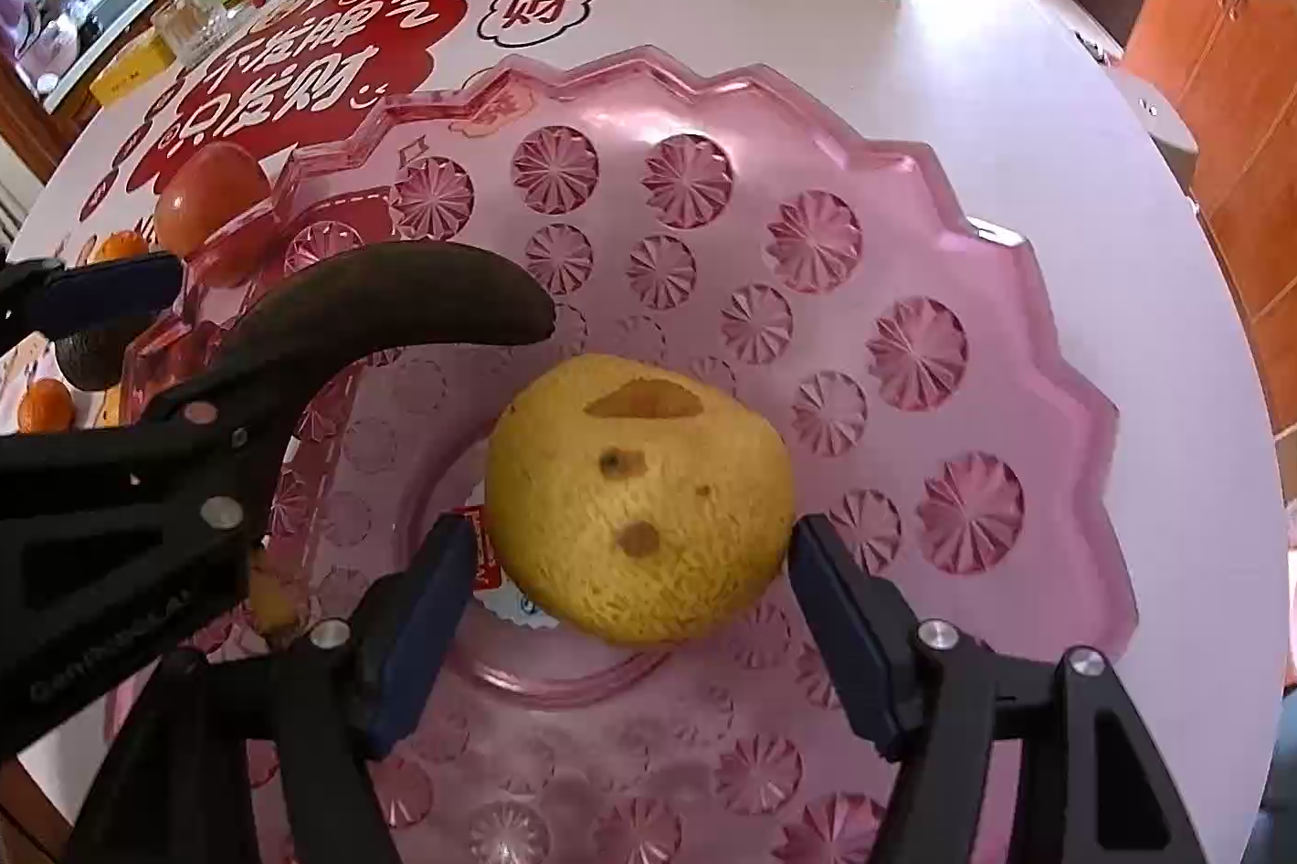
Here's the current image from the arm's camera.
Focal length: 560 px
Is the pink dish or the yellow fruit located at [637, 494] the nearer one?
The yellow fruit, by the look of it.
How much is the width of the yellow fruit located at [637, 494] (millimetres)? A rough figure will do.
Somewhere near 62 mm.
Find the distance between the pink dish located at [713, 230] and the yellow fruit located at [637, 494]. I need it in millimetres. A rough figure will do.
Best guess: 98 mm.
